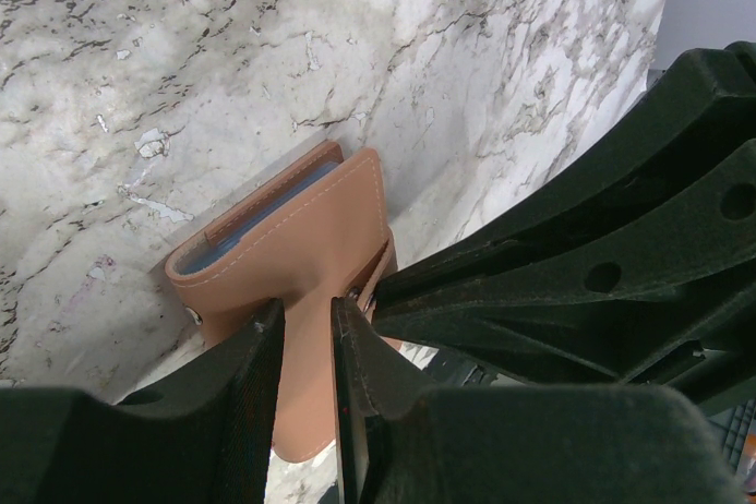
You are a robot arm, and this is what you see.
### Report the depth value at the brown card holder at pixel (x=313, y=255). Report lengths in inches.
~6 inches

